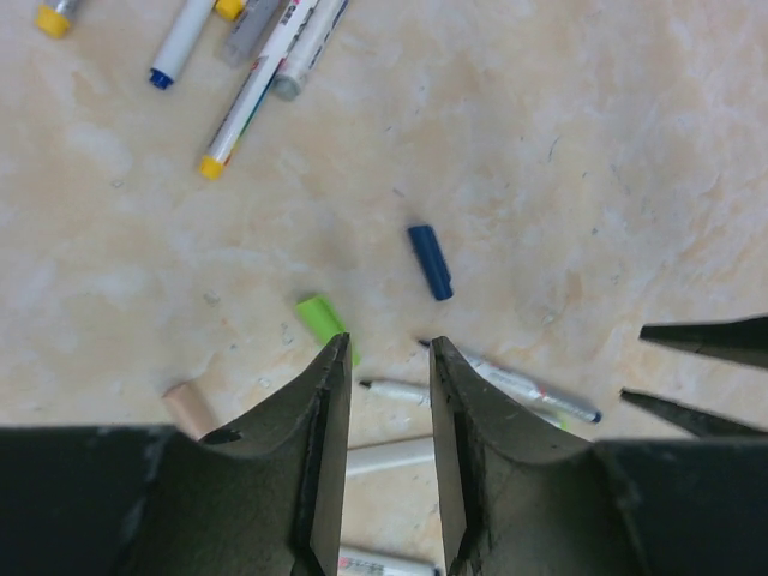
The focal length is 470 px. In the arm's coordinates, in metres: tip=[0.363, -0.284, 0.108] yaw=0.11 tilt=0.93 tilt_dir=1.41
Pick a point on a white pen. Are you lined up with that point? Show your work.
White pen: pixel (516, 384)
Where the gripper would land, going straight down: (337, 330)
Gap right in the image ≈ 0.104 m
Gap up in the image ≈ -0.035 m
Image right, in the arm's axes = (cos(yaw), sin(yaw)) = (cos(0.11), sin(0.11)) = (0.994, 0.110)
Image up, in the arm's axes = (-sin(yaw), cos(yaw)) = (-0.110, 0.994)
Move = gap right · image right + gap up · image up = 0.104 · (0.994, 0.110) + (-0.035) · (-0.110, 0.994) = (0.107, -0.023) m
Target = tip + move = (0.363, -0.284) + (0.107, -0.023) = (0.470, -0.307) m
Distance to move = √(0.107² + (-0.023)²) = 0.109 m
Lined up (within 0.02 m)? 0.109 ≥ 0.02, so no
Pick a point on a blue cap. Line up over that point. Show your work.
Blue cap: pixel (423, 237)
Where the gripper would land, going straight down: (337, 330)
Gap right in the image ≈ 0.043 m
Gap up in the image ≈ 0.046 m
Image right, in the arm's axes = (cos(yaw), sin(yaw)) = (cos(0.11), sin(0.11)) = (0.994, 0.110)
Image up, in the arm's axes = (-sin(yaw), cos(yaw)) = (-0.110, 0.994)
Move = gap right · image right + gap up · image up = 0.043 · (0.994, 0.110) + 0.046 · (-0.110, 0.994) = (0.038, 0.050) m
Target = tip + move = (0.363, -0.284) + (0.038, 0.050) = (0.401, -0.234) m
Distance to move = √(0.038² + 0.050²) = 0.063 m
Already lined up (within 0.02 m)? 0.063 ≥ 0.02, so no
